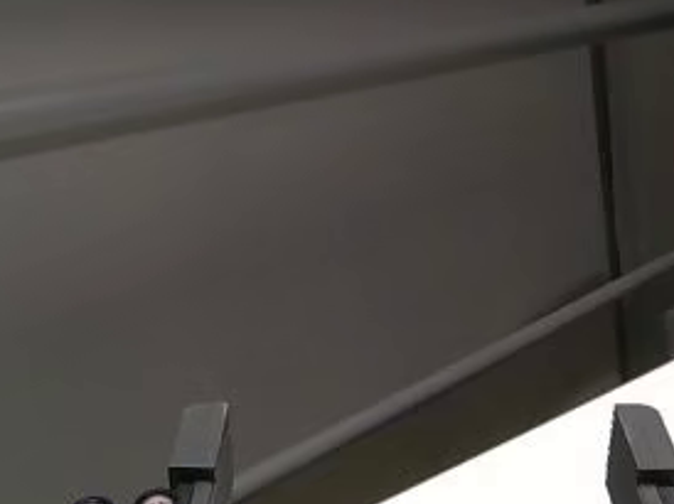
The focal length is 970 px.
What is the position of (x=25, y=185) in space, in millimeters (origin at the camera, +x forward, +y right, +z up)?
(890, -284, 62)

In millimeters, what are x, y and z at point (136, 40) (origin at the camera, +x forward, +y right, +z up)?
(963, -201, 214)

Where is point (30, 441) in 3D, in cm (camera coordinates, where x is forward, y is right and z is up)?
(92.6, -28.5, -17.5)

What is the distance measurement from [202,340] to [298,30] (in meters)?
0.367

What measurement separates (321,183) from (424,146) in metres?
0.182

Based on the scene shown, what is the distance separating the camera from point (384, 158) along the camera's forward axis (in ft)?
3.939

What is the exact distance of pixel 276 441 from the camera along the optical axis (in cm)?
114.4

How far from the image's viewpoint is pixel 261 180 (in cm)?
107.6

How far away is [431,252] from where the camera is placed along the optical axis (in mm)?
1281

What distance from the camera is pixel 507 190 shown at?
4.491ft

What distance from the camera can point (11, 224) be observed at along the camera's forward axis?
885mm

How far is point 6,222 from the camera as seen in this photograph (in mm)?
881

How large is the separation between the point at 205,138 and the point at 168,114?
10.83 inches

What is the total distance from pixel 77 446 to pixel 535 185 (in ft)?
2.495

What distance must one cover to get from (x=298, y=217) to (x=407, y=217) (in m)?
0.182

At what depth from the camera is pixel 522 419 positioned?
4.760ft

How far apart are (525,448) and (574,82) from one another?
95.6 centimetres

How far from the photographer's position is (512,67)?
4.433 ft
